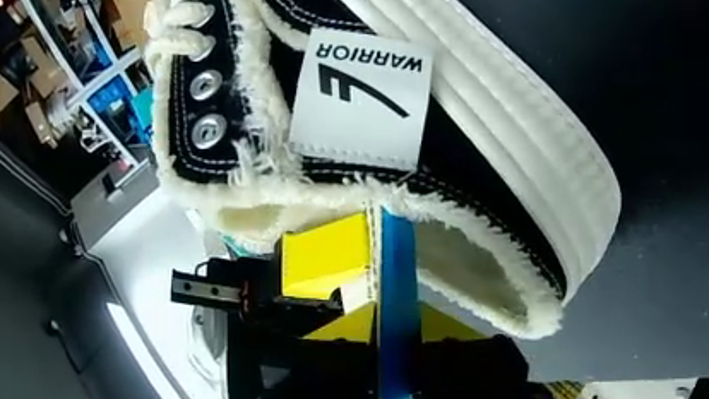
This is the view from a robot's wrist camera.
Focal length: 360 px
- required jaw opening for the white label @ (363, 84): 0.03 m
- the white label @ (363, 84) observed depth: 0.09 m
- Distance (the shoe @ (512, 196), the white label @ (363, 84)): 0.05 m
